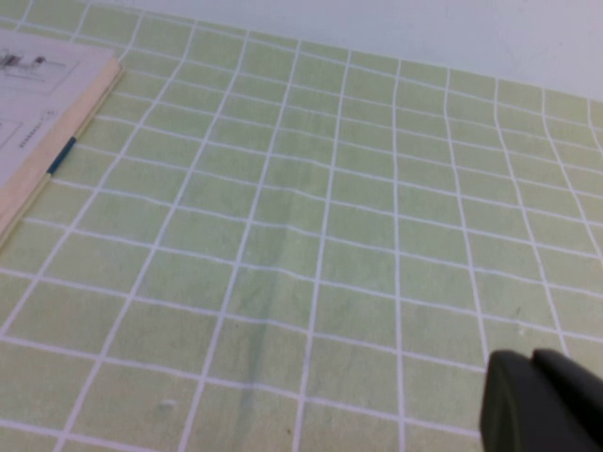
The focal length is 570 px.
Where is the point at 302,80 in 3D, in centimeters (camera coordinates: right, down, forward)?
(0.3, -13.8, 49.8)

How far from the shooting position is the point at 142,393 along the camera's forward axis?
253mm

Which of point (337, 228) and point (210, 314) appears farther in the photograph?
point (337, 228)

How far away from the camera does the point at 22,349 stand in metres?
0.258

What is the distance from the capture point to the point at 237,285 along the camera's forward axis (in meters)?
0.310

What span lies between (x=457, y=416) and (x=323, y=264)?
111mm

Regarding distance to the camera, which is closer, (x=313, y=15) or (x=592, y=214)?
(x=592, y=214)

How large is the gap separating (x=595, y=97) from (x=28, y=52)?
0.509 m

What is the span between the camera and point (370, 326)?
306mm

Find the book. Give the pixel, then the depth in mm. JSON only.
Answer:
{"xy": [38, 123], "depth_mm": 359}

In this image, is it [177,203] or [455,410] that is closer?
[455,410]

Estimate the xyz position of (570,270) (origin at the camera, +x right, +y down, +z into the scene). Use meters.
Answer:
(0.175, 0.021, 0.371)

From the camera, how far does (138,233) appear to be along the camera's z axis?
1.073 ft

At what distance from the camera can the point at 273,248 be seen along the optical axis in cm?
33.8

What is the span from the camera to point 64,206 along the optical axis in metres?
0.332

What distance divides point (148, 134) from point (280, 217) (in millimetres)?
119

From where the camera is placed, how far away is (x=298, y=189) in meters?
0.385

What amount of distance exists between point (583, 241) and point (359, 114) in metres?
0.197
